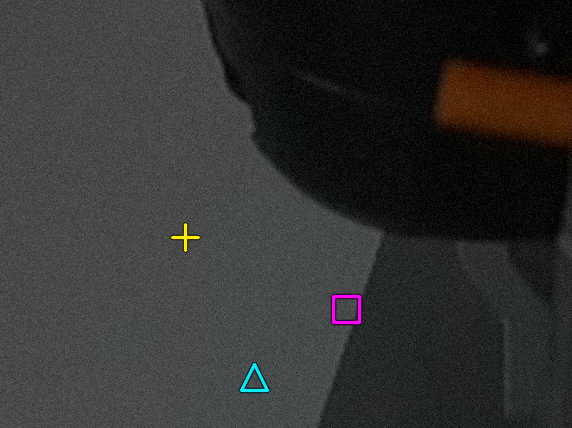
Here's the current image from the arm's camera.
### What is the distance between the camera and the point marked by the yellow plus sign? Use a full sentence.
In camera coordinates, the point marked by the yellow plus sign has a depth of 0.311 m.

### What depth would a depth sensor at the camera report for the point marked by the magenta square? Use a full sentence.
The estimated depth of the point marked by the magenta square from the camera is 0.283 m.

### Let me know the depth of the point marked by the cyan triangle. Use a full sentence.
The distance between the lens and the point marked by the cyan triangle is 0.272 m.

